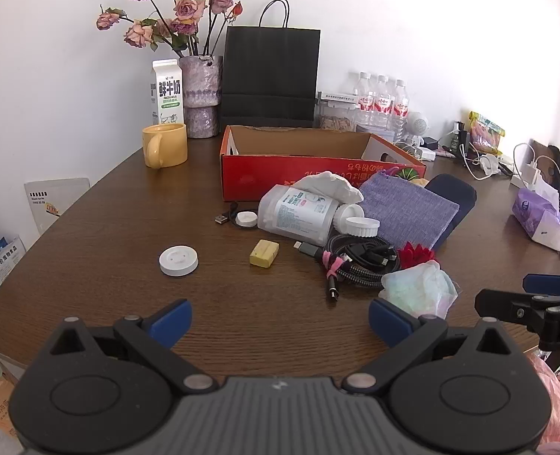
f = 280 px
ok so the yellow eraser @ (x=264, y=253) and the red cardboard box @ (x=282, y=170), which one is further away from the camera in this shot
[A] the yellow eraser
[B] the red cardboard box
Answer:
B
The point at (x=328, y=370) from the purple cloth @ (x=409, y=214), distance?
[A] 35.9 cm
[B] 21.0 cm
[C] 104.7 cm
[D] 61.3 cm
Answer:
B
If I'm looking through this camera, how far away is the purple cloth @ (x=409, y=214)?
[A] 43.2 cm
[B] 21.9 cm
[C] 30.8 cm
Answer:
C
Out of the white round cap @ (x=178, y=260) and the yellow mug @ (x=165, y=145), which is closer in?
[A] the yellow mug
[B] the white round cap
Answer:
B
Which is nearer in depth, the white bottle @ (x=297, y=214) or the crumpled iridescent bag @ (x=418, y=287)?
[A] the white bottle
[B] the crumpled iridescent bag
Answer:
B
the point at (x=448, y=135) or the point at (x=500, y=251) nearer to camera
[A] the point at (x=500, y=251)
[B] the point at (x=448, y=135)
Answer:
A
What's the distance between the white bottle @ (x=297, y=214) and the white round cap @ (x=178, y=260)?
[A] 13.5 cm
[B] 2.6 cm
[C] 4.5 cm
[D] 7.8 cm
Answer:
A
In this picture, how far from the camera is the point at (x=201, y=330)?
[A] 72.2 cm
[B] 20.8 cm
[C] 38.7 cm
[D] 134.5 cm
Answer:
B
